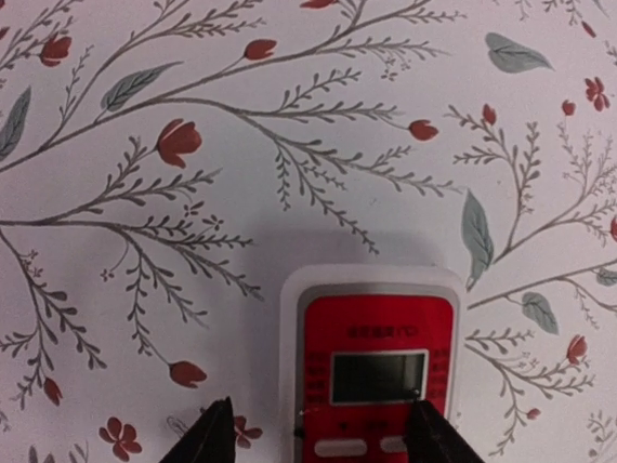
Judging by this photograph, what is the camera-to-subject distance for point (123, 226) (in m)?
0.11

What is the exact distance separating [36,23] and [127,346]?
141 millimetres

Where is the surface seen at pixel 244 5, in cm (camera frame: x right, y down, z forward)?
(-2.4, -8.2, 11.6)

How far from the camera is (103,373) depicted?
10.7cm

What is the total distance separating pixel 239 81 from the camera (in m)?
0.11

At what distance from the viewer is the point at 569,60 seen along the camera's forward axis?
0.395 ft

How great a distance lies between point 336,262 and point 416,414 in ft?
0.17

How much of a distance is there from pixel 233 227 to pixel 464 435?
0.11 meters

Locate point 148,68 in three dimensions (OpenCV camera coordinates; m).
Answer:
(-0.056, -0.057, 0.113)

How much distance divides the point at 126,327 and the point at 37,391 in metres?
0.05

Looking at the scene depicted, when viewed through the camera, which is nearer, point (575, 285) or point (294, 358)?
point (294, 358)

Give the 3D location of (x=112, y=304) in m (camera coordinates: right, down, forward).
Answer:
(-0.065, 0.024, 0.109)

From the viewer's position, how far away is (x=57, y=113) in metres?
0.11

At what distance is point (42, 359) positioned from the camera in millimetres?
106

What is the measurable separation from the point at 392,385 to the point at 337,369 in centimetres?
1.5

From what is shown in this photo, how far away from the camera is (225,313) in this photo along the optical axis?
0.11 metres

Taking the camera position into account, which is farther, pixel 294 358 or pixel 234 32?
pixel 234 32

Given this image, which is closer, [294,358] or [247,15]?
[294,358]

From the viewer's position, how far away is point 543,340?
0.11 meters

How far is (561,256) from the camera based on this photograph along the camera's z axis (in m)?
0.12

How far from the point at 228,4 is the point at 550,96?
12.9 cm
